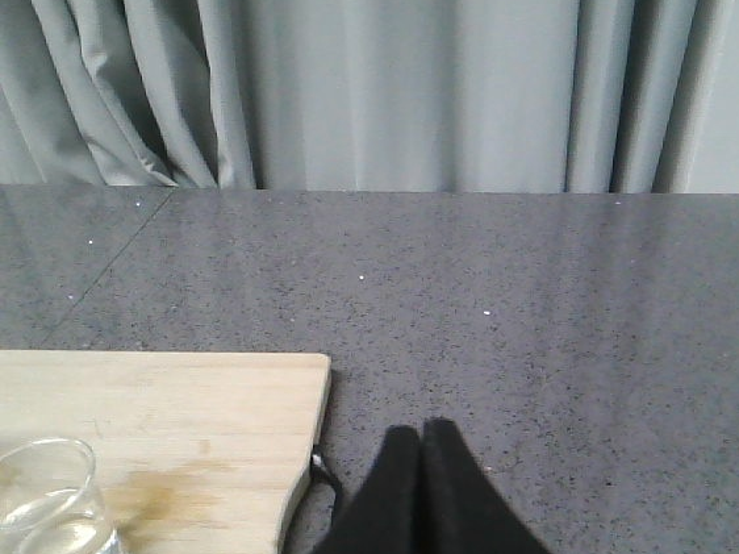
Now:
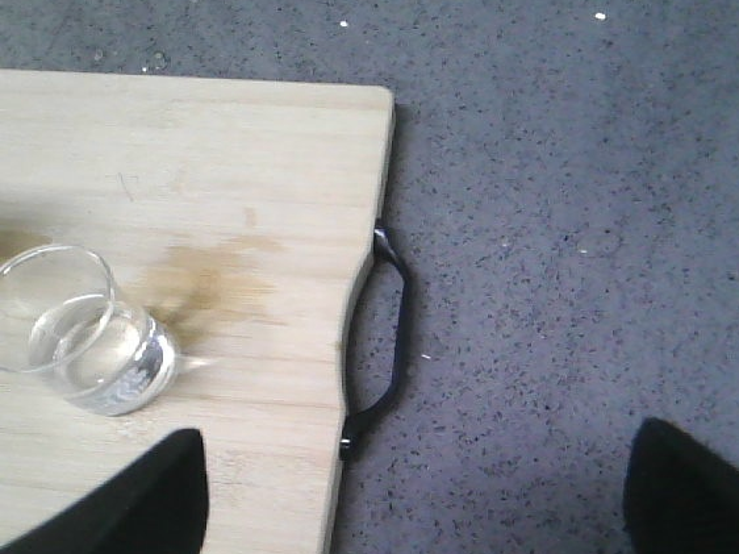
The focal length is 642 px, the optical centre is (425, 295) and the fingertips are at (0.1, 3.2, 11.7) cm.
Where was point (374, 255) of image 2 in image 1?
[310, 474]
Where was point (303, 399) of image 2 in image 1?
out of view
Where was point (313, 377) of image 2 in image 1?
out of view
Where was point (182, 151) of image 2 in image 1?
[151, 402]
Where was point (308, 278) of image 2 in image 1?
[251, 490]
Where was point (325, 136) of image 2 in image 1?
[274, 386]
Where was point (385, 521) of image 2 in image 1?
out of view
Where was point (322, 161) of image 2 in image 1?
[270, 403]
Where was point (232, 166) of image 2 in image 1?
[192, 410]
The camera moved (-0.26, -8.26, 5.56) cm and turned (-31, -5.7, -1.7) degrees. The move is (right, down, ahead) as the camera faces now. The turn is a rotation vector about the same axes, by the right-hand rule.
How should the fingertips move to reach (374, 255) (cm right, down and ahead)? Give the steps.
In image 1: (310, 474)
Lens distortion: small
Corrected for the turn = (310, 474) rotated by (31, 5.7, 1.7) degrees = (377, 115)
Disparity in y = 115 - 255 = -140 px
Pixels from centre = 115 - 295 = -180 px
Depth = (focal length * move down - pixels from centre * move ahead) / disparity = (642 * (-8.26) - (-180) * 5.56) / (-140) = (-5302.92 - (-1000.8)) / (-140) = -4302.12 / (-140) = 30.7 cm
Right of the camera = (x - centre x) * depth / focal length = (374 - 425) * 30.7 / 642 = -2.4 cm
Down from the camera = (y - centre y) * depth / focal length = (255 - 295) * 30.7 / 642 = -1.9 cm
From the fingertips = (right, down, depth) - fingertips = (-2.4, -1.9, 30.7) - (0.1, 3.2, 11.7) = (-2.5, -5.1, 19.0) cm
Would closing now pinch that exact spot? no
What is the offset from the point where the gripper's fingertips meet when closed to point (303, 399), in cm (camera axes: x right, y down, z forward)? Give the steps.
In image 1: out of view, so can't triangulate
Depth ≈ 26.4 cm
Right of the camera = (x - centre x) * depth / focal length = (303 - 425) * 26.4 / 642 = -5.0 cm
Down from the camera = (y - centre y) * depth / focal length = (399 - 295) * 26.4 / 642 = 4.3 cm
From the fingertips = (right, down, depth) - fingertips = (-5.0, 4.3, 26.4) - (0.1, 3.2, 11.7) = (-5.1, 1.1, 14.7) cm
Would closing now pinch that exact spot? no
